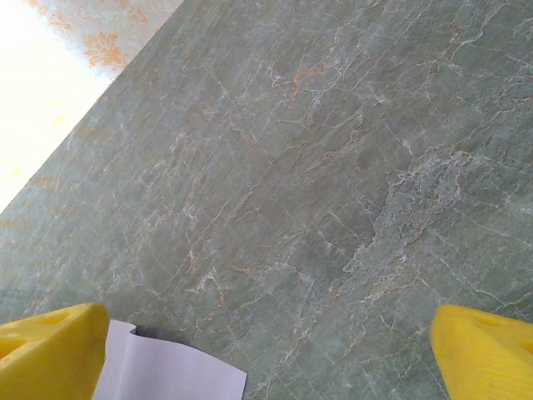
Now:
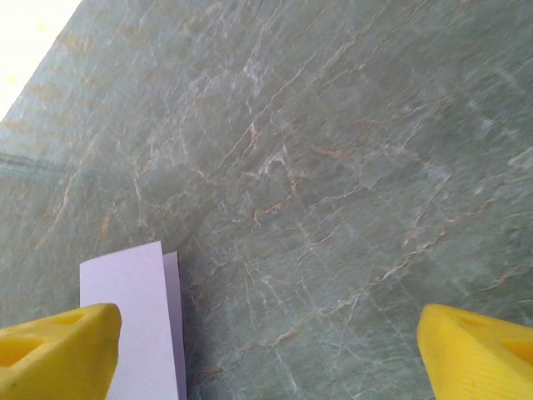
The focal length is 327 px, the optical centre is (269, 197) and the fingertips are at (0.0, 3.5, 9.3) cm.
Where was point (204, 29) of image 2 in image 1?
[153, 179]
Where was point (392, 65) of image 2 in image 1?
[275, 208]
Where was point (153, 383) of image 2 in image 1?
out of view
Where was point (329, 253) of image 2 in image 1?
[249, 346]
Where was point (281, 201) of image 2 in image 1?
[214, 309]
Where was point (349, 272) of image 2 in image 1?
[263, 359]
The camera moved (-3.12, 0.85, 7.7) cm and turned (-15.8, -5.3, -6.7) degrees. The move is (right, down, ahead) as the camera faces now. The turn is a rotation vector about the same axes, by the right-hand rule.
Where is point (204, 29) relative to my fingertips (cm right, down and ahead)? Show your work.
Same point in image 1: (153, 179)
Lens distortion: small
Corrected for the turn = (153, 179) rotated by (15.8, 5.3, 6.7) degrees = (189, 74)
Shift in y = 74 - 29 = 45 px
Pixels from centre = 74 - 197 = -123 px
Depth = (focal length × move down - pixels from centre × move ahead) / shift = (327 × 0.85 - (-123) × 7.7) / 45 = (277.95 - (-947.1)) / 45 = 1225.05 / 45 = 27.2 cm
Right of the camera = (x - centre x) × depth / focal length = (204 - 269) × 27.2 / 327 = -5.4 cm
Down from the camera = (y - centre y) × depth / focal length = (29 - 197) × 27.2 / 327 = -14.0 cm
Offset = (right, down, depth) - fingertips = (-5.4, -14.0, 27.2) - (0.0, 3.5, 9.3) = (-5.4, -17.5, 17.9) cm
Between the fingers? no
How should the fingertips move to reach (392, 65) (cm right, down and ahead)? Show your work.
Same point in image 1: (275, 208)
Lens distortion: small
Corrected for the turn = (275, 208) rotated by (15.8, 5.3, 6.7) degrees = (310, 119)
Shift in x = 310 - 392 = -82 px
Pixels from centre = 310 - 269 = 41 px
Depth = (focal length × move right - pixels from centre × move ahead) / shift = (327 × (-3.12) - 41 × 7.7) / (-82) = (-1020.24 - 315.7) / (-82) = -1335.94 / (-82) = 16.3 cm
Right of the camera = (x - centre x) × depth / focal length = (392 - 269) × 16.3 / 327 = 6.1 cm
Down from the camera = (y - centre y) × depth / focal length = (65 - 197) × 16.3 / 327 = -6.6 cm
Offset = (right, down, depth) - fingertips = (6.1, -6.6, 16.3) - (0.0, 3.5, 9.3) = (6.1, -10.1, 7.0) cm
Between the fingers? no
